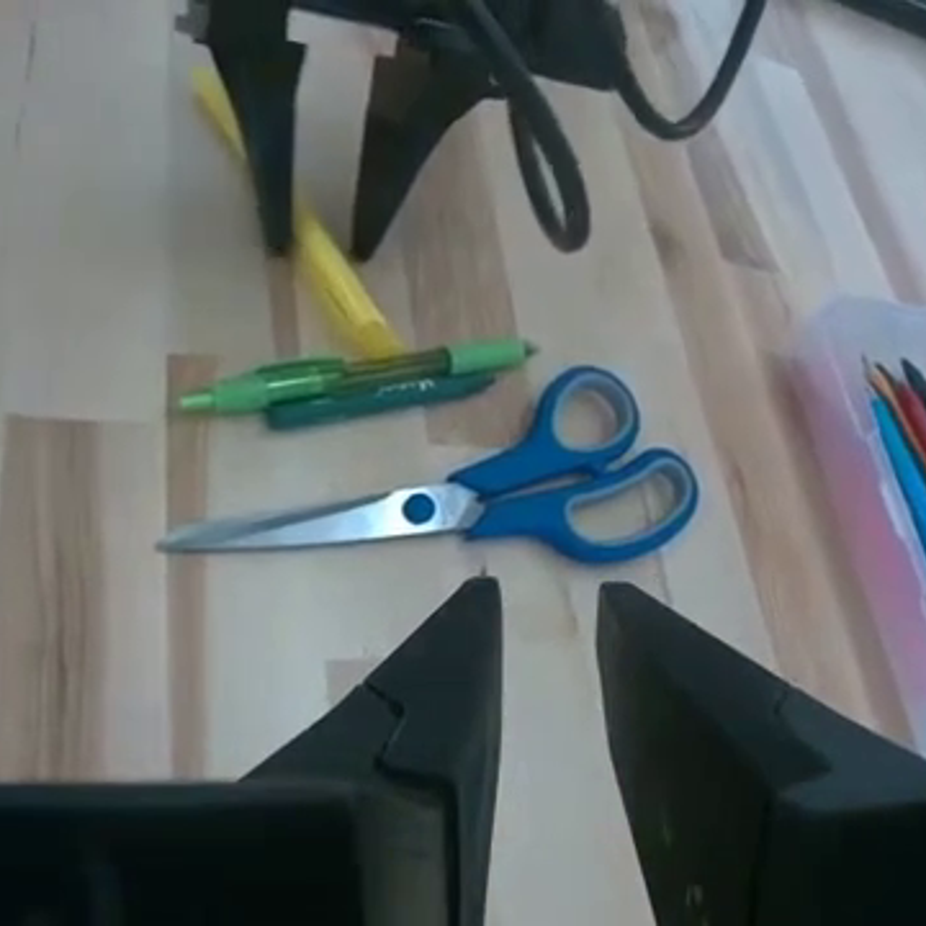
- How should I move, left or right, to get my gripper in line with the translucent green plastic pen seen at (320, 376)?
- Left
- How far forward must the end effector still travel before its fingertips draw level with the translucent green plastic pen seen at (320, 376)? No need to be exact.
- 18 cm
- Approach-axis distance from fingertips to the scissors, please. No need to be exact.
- 17 cm
